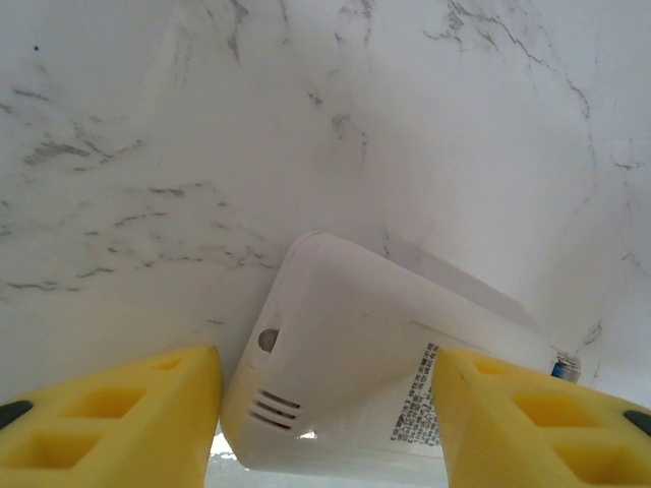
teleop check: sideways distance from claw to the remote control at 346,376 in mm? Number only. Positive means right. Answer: +4
